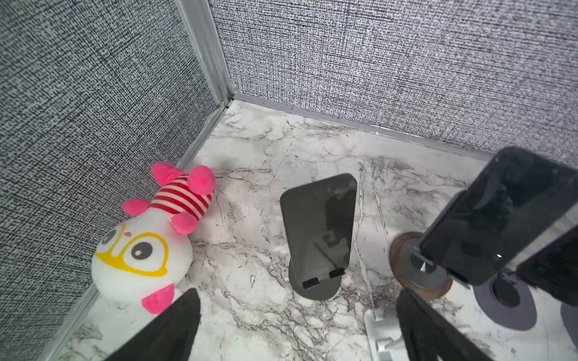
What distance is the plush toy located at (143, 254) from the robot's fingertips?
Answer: around 9.7 inches
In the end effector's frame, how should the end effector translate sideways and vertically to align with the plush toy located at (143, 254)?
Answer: 7.4 inches left; 3.8 inches down
